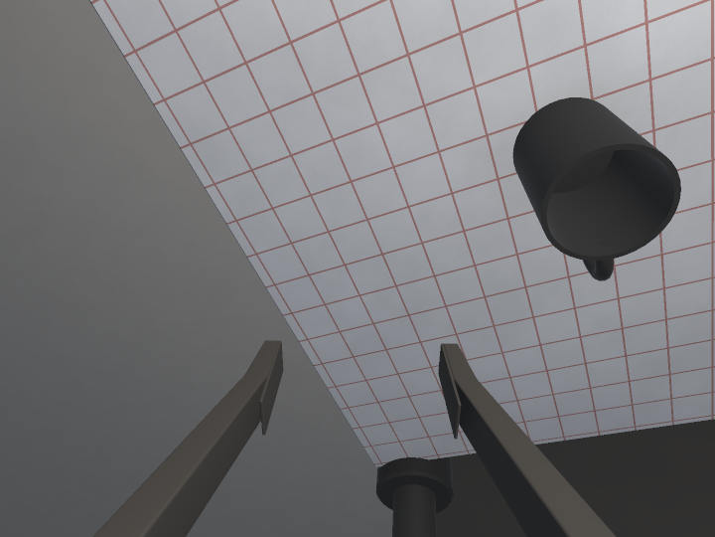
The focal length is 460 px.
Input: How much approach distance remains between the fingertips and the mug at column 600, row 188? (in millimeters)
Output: 188 millimeters
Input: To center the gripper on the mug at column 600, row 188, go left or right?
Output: right
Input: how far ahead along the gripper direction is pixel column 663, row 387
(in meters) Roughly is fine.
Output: 0.24 meters
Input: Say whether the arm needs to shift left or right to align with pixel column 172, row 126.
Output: left
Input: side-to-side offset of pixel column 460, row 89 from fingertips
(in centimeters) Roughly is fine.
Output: 6 centimeters right
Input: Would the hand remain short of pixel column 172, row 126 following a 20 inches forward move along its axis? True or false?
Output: false
